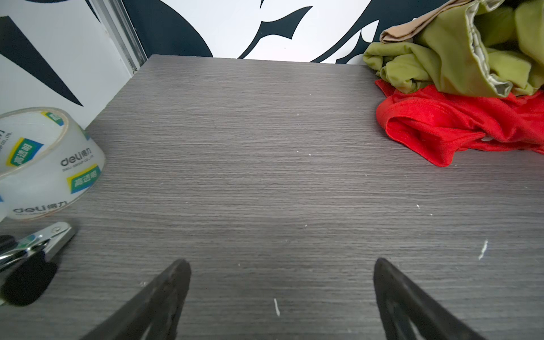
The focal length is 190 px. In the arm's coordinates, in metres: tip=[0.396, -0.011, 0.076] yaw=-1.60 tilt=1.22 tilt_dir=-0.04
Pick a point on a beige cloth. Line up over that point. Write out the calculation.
Beige cloth: at (397, 33)
Spot straight below the gripper: (273, 299)
Error right in the image ≈ 0.188 m
Error up in the image ≈ 0.313 m
Image right, in the arm's axes = (cos(yaw), sin(yaw)) = (cos(-1.60), sin(-1.60)) = (-0.029, -1.000)
Image up, in the arm's axes = (-sin(yaw), cos(yaw)) = (1.000, -0.029)
Move = error right × image right + error up × image up = 0.188 × (-0.029, -1.000) + 0.313 × (1.000, -0.029) = (0.308, -0.197) m
Target = tip + move = (0.396, -0.011) + (0.308, -0.197) = (0.704, -0.208) m
Length of the move = √(0.308² + (-0.197)²) = 0.366 m
Lined up to begin with (within 0.02 m)? 0.366 ≥ 0.02, so no
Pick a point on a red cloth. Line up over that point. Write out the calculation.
Red cloth: at (439, 123)
Spot straight below the gripper: (273, 299)
Error right in the image ≈ 0.195 m
Error up in the image ≈ 0.160 m
Image right, in the arm's axes = (cos(yaw), sin(yaw)) = (cos(-1.60), sin(-1.60)) = (-0.029, -1.000)
Image up, in the arm's axes = (-sin(yaw), cos(yaw)) = (1.000, -0.029)
Move = error right × image right + error up × image up = 0.195 × (-0.029, -1.000) + 0.160 × (1.000, -0.029) = (0.154, -0.200) m
Target = tip + move = (0.396, -0.011) + (0.154, -0.200) = (0.550, -0.211) m
Length of the move = √(0.154² + (-0.200)²) = 0.252 m
Lined up to begin with (within 0.02 m)? 0.252 ≥ 0.02, so no
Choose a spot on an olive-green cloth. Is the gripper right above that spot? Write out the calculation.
Olive-green cloth: at (448, 58)
Spot straight below the gripper: (273, 299)
Error right in the image ≈ 0.199 m
Error up in the image ≈ 0.205 m
Image right, in the arm's axes = (cos(yaw), sin(yaw)) = (cos(-1.60), sin(-1.60)) = (-0.029, -1.000)
Image up, in the arm's axes = (-sin(yaw), cos(yaw)) = (1.000, -0.029)
Move = error right × image right + error up × image up = 0.199 × (-0.029, -1.000) + 0.205 × (1.000, -0.029) = (0.199, -0.205) m
Target = tip + move = (0.396, -0.011) + (0.199, -0.205) = (0.595, -0.216) m
Length of the move = √(0.199² + (-0.205)²) = 0.286 m
Lined up (within 0.02 m)? 0.286 ≥ 0.02, so no
